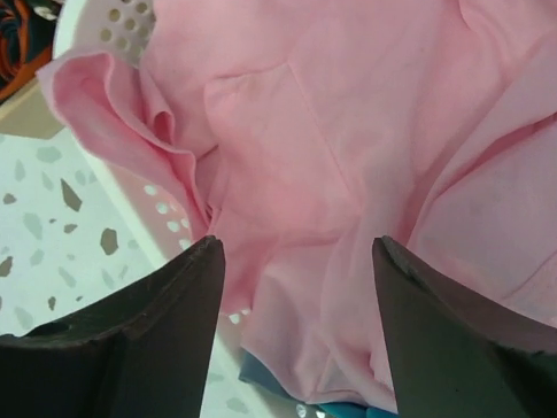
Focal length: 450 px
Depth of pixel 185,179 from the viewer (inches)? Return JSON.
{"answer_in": 9.8}

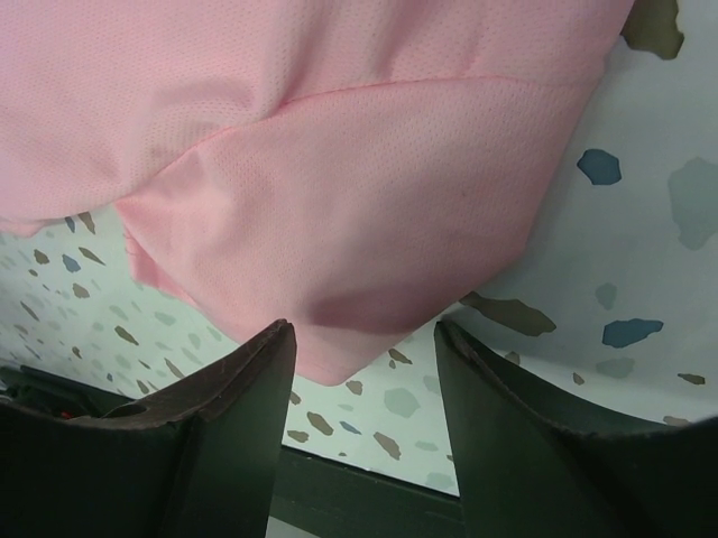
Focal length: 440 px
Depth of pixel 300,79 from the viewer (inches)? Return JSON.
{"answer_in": 4.4}

